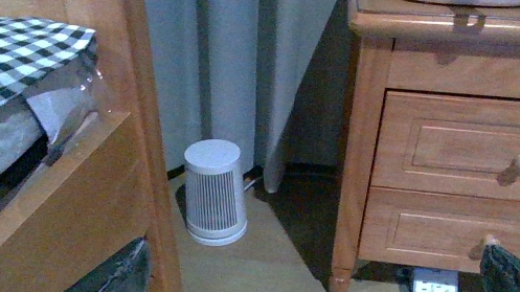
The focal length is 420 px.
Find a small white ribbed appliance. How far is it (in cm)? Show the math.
Pixel: (216, 192)
Edges: (213, 139), (217, 245)
Size in the image = √((217 - 213)² + (245 - 139)²) = 106 px
Actual size ≈ 22.0 cm
Distance from the camera = focal length · actual size / size in the image = 420 · 22.0 / 106 = 87.2 cm
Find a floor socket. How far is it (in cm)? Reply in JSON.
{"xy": [435, 287], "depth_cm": 73.5}
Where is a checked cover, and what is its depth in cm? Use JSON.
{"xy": [1, 59], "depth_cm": 32.3}
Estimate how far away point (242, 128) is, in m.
0.908
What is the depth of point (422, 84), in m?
0.518
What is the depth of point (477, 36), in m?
0.470
